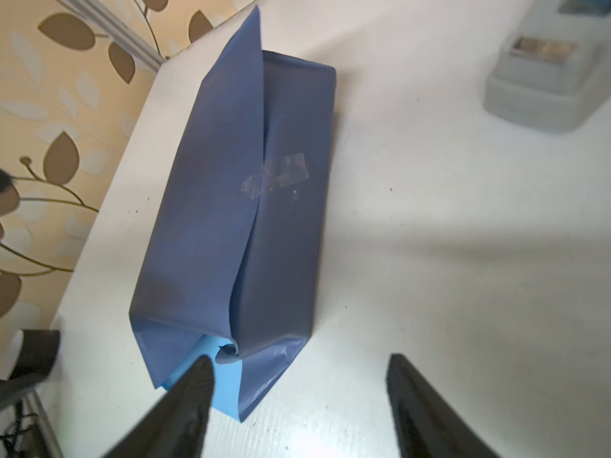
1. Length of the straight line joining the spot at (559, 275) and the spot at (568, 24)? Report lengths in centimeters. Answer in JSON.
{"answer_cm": 12.0}
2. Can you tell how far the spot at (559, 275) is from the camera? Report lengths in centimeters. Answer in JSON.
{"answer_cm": 12.8}
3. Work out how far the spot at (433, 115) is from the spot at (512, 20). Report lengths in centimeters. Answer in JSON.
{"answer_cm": 7.8}
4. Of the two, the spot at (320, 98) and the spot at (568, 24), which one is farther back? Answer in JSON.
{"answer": "spot at (320, 98)"}
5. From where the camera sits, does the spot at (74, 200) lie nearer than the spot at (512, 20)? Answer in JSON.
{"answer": false}
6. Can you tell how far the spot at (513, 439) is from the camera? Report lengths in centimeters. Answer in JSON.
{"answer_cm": 12.0}
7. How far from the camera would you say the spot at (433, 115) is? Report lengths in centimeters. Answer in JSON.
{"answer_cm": 18.9}
